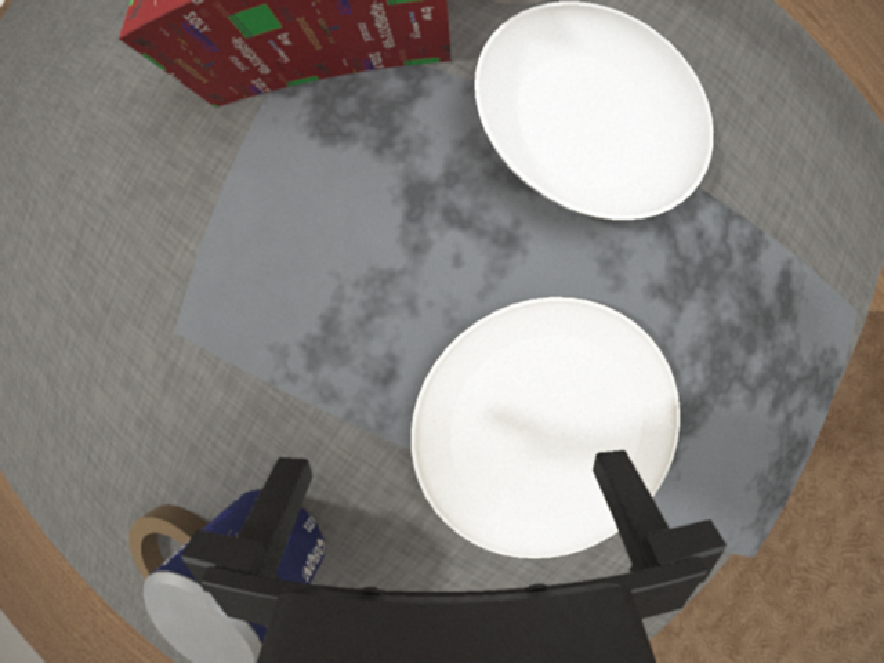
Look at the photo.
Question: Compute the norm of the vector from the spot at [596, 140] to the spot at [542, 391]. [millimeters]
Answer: 149 mm

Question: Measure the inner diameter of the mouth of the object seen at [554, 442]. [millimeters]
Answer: 154 mm

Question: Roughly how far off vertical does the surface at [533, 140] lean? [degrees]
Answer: 89°

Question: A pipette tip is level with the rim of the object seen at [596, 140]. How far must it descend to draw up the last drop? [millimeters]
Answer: 28 mm

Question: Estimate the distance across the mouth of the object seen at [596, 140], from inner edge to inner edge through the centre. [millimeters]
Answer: 134 mm

